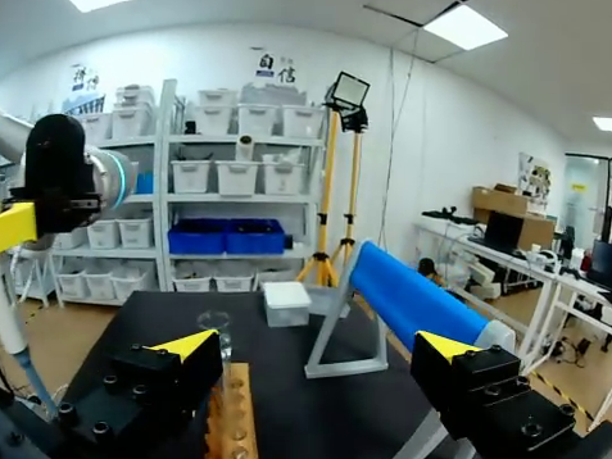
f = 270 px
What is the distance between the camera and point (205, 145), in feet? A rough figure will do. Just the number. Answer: 7
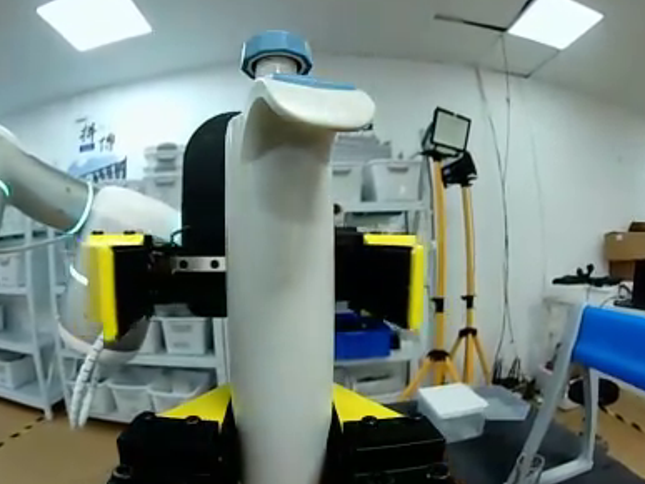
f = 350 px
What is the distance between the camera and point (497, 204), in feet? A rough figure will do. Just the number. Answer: 8
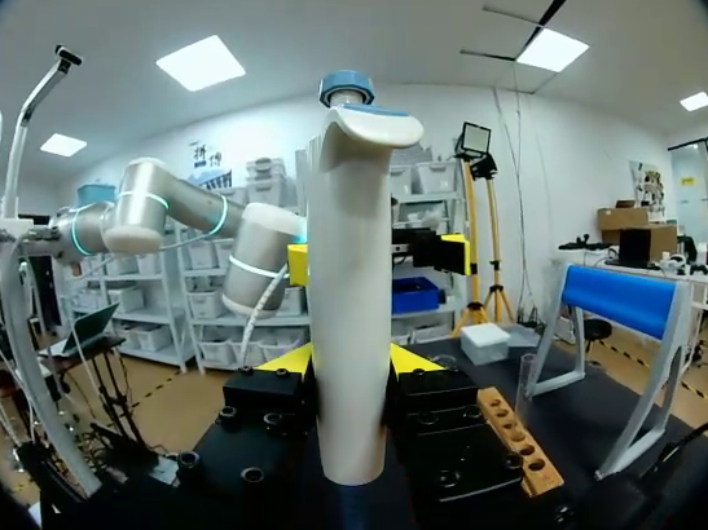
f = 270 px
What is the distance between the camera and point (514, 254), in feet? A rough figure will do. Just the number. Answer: 8
